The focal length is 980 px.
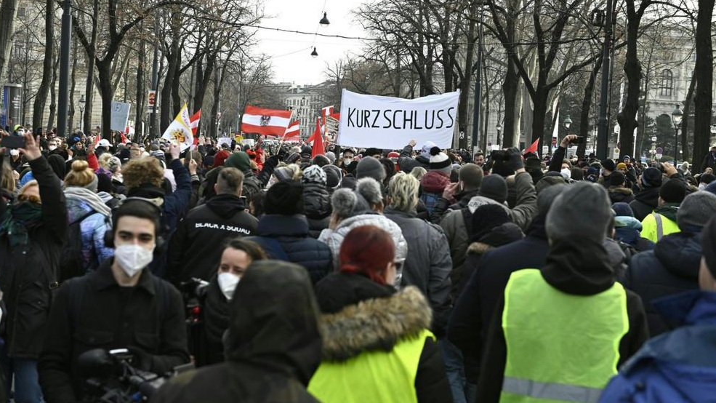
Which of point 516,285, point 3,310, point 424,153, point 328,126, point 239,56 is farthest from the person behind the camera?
point 239,56

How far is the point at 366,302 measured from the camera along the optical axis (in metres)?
3.61

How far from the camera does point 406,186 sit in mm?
6901

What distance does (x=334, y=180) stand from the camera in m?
10.0

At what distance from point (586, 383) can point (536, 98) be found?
26.9 metres

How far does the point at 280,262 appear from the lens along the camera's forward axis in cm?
276

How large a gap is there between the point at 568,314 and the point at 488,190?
11.7 feet

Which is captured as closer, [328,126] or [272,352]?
[272,352]

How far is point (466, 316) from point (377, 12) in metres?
37.8

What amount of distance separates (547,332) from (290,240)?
7.75 feet

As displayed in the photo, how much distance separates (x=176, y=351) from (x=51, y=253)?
7.15 ft

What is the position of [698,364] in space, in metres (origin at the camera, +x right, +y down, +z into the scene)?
(0.84, 0.40, 2.41)

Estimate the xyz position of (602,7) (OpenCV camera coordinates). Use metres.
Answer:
(9.66, -7.64, 38.57)

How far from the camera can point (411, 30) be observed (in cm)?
4385

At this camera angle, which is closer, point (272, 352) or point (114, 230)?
point (272, 352)

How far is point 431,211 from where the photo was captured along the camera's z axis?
9.64 metres

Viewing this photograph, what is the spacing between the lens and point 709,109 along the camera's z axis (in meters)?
20.9

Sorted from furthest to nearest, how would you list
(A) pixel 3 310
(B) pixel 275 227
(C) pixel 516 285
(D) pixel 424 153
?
1. (D) pixel 424 153
2. (B) pixel 275 227
3. (A) pixel 3 310
4. (C) pixel 516 285

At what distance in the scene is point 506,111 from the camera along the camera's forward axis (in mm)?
32847

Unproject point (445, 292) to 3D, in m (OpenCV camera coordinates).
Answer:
(0.60, 0.62, 6.69)

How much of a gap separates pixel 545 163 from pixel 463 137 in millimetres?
11719

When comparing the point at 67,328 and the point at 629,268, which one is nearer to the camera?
the point at 67,328

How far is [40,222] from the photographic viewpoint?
19.6ft
